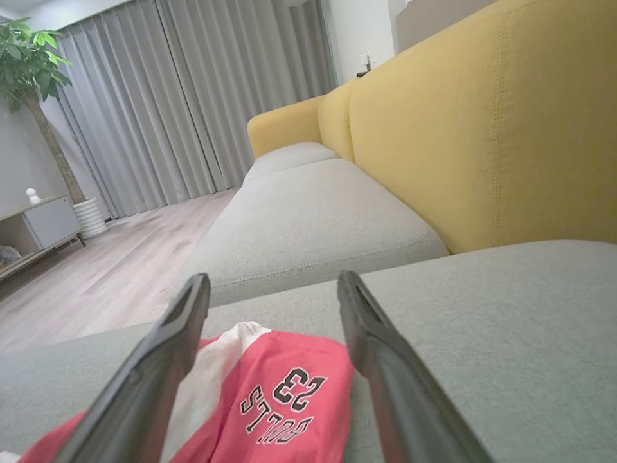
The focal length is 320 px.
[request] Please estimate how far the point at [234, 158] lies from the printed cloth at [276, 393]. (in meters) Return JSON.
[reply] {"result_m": 3.60}
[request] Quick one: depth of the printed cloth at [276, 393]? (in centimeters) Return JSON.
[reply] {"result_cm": 23}
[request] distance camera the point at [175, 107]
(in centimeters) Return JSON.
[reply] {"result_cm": 339}
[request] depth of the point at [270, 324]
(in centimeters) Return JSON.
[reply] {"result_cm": 35}
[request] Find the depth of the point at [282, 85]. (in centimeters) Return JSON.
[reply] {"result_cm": 341}
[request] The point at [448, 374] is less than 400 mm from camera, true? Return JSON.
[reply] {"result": true}
